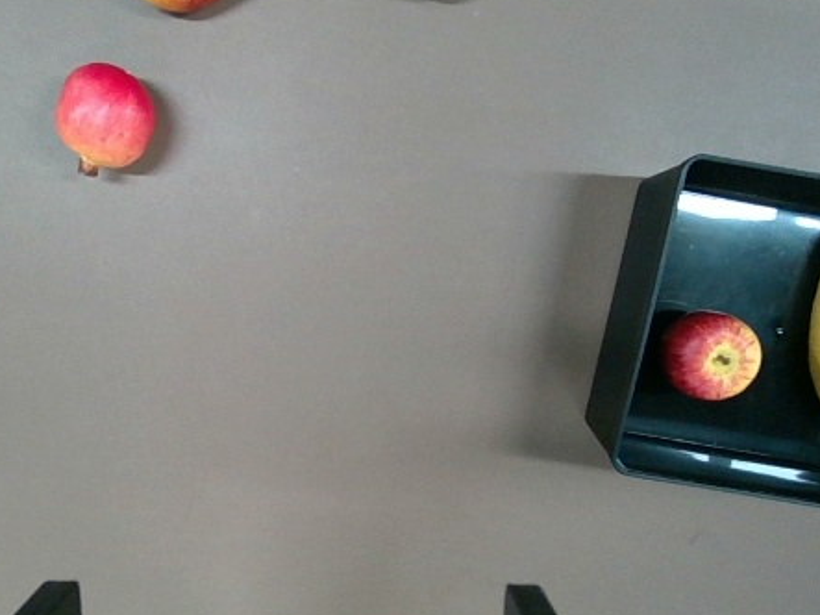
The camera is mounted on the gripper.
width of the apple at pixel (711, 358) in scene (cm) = 7.5
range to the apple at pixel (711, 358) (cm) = 56.3
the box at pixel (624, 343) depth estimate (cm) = 57.2
